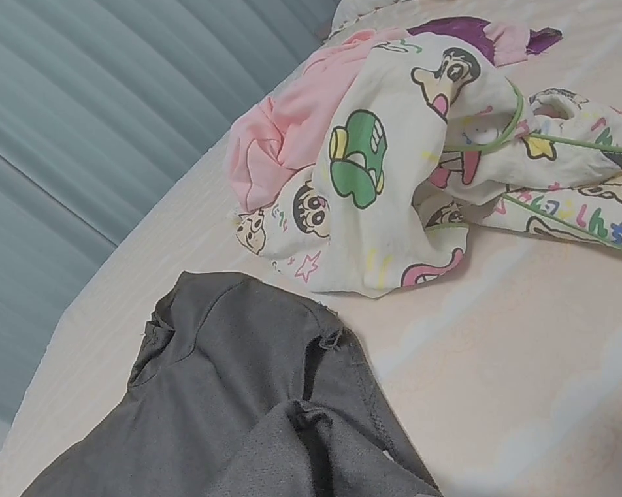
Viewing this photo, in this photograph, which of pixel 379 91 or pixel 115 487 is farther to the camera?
pixel 115 487

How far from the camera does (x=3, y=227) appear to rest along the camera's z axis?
4.122 feet

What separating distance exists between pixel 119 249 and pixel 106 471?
1.051 meters

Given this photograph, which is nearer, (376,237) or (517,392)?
(517,392)

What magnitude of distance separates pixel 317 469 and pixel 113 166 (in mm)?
1586

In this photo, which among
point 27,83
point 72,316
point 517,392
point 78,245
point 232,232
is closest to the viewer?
point 517,392

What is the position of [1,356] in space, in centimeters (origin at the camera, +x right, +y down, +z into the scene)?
(-184.9, 54.9, 143.4)

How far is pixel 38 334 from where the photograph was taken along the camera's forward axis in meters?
1.484

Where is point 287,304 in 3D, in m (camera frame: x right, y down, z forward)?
(-0.016, 0.039, 0.240)

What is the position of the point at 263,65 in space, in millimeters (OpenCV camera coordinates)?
(-181, -816, 1465)

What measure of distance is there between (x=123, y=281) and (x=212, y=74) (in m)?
1.079

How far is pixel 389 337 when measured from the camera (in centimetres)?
18.3

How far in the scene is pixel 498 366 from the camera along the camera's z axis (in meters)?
0.138

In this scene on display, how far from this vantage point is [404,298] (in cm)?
19.7

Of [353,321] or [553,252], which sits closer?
[553,252]

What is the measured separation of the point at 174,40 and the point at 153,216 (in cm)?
82.6

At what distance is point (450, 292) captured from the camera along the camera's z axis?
182 millimetres

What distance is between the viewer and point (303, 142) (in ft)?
0.805

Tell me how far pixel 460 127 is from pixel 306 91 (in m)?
0.110

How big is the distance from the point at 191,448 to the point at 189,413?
3.4cm

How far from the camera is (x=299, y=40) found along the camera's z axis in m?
1.491

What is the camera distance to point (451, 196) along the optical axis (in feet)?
0.622

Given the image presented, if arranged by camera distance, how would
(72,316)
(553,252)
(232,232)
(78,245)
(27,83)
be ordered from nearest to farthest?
(553,252) < (232,232) < (72,316) < (27,83) < (78,245)
